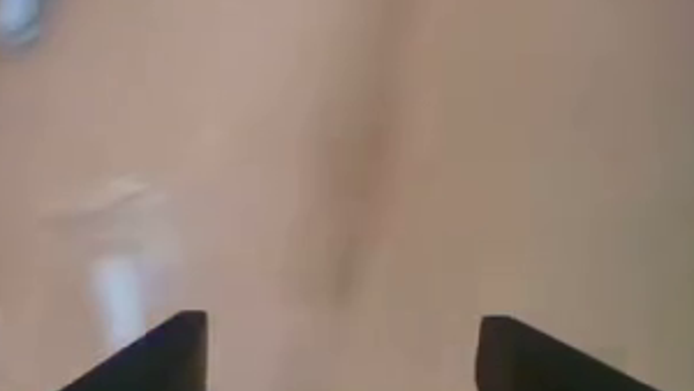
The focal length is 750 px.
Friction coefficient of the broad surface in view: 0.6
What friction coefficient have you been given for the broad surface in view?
0.6
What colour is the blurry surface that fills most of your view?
It is a pinkish beige.
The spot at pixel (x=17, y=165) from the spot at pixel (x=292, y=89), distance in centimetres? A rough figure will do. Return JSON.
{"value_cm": 8}
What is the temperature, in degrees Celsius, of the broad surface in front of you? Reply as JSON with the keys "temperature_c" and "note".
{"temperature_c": null, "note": "I can't tell the temperature from a photo."}
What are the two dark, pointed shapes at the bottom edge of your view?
Your gripper's fingers
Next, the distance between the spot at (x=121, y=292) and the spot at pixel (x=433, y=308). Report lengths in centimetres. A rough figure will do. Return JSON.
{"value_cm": 8}
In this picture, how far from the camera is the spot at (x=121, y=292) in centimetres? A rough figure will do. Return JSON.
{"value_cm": 20}
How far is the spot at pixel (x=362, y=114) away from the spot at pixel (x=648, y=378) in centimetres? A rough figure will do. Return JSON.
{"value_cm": 11}
